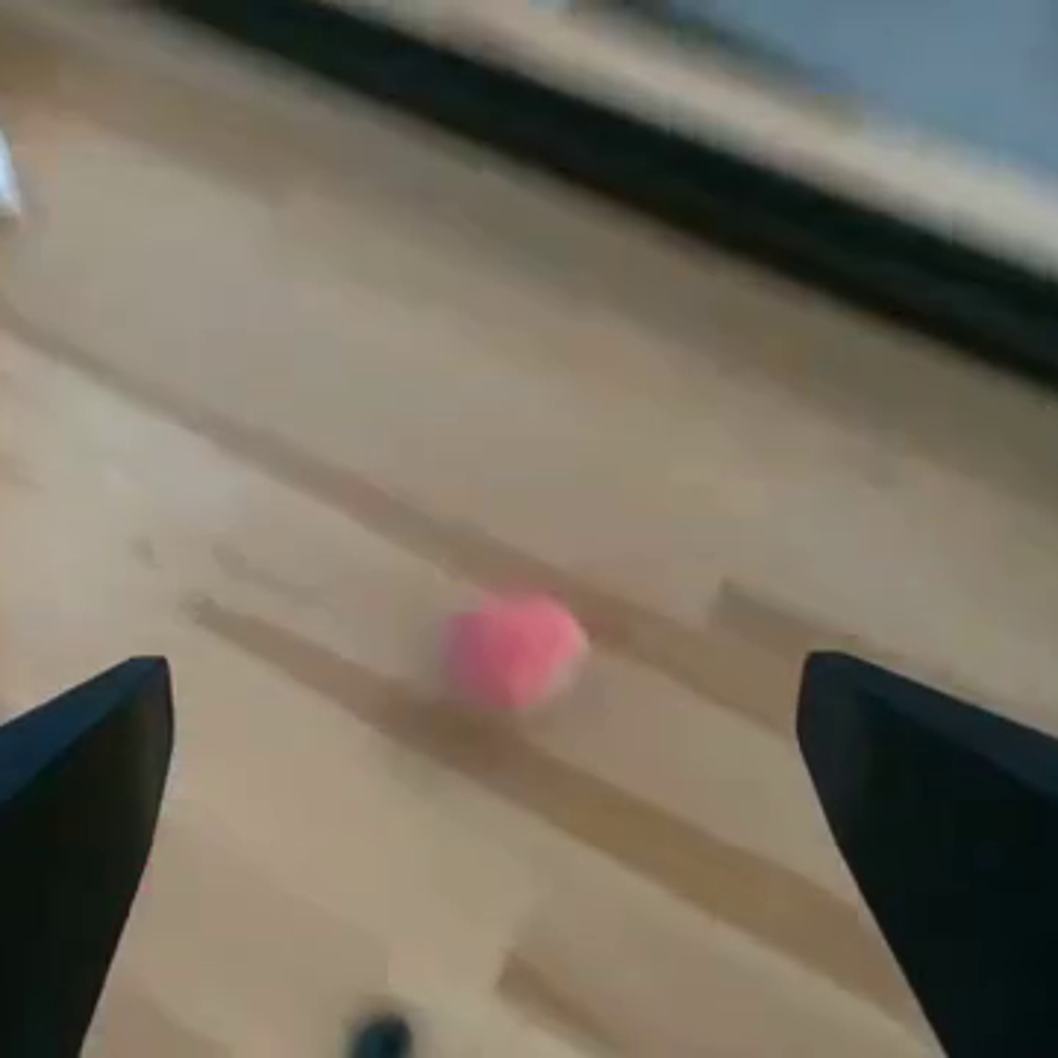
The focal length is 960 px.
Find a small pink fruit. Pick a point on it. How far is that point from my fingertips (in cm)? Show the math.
Where the fingertips would meet: pixel (502, 696), depth ≈ 10.9 cm
Small pink fruit: pixel (512, 648), depth ≈ 22.7 cm
Forward = object depth - fingertip depth = 22.7 - 10.9 = 11.8 cm
Right of the fingertips ≈ 1.4 cm
Down from the fingertips ≈ 0.9 cm
Total distance = sqrt(forward^2 + right^2 + down^2) = sqrt(11.8^2 + 1.4^2 + 0.9^2) = 11.9 cm
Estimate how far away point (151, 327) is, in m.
0.250
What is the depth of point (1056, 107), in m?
0.216
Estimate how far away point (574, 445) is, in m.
0.229
